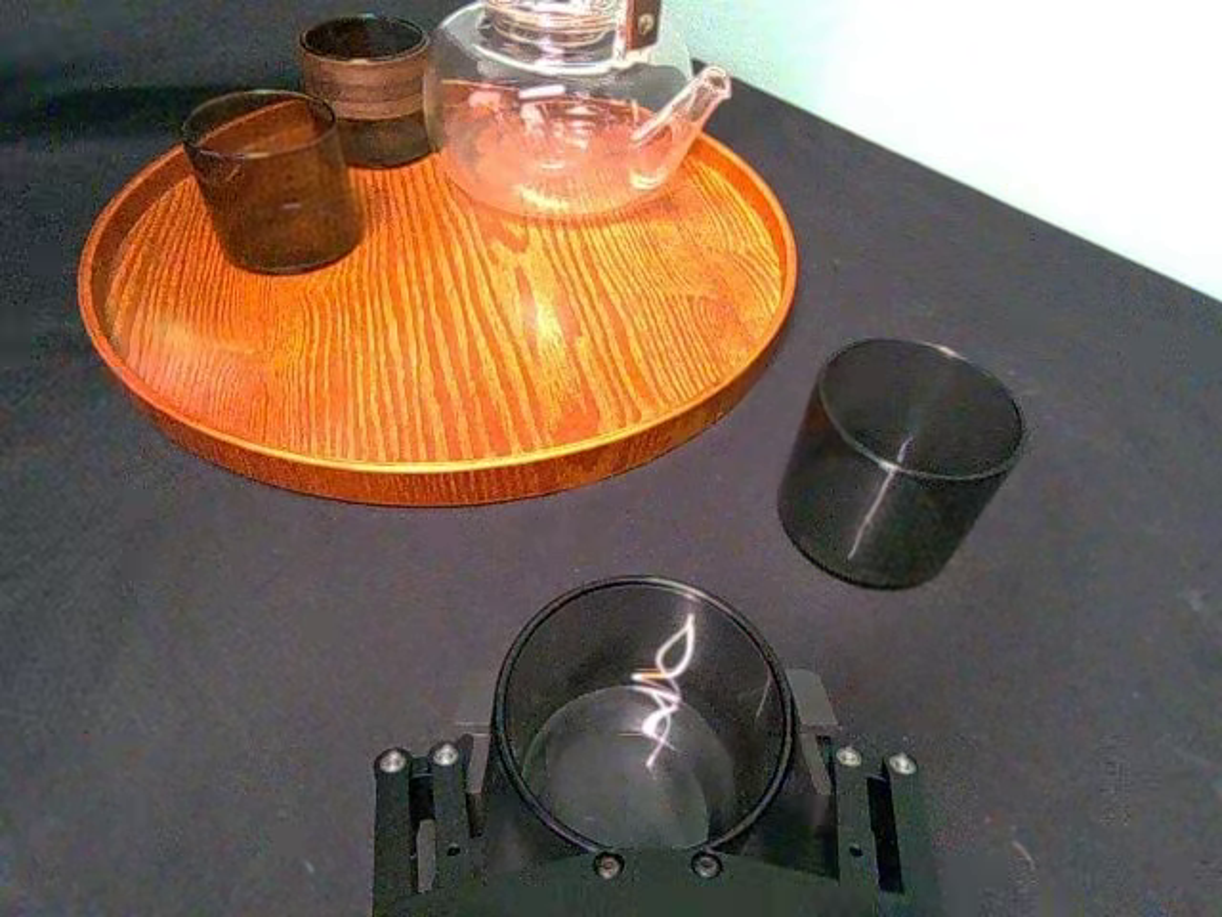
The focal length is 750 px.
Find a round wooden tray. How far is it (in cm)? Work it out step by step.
Location: (478, 325)
Opposite edges: (87, 330), (787, 318)
Span in the image = √((787 − 87)² + (330 − 318)²) = 700 px
Physical span ≈ 28.7 cm
Depth = focal length × physical span ÷ span in the image = 750 × 28.7 ÷ 700 = 30.8 cm
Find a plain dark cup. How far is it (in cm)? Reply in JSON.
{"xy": [273, 176], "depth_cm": 31.5}
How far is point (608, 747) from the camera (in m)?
0.198
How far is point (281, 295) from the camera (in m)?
0.342
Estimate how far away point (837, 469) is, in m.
0.234
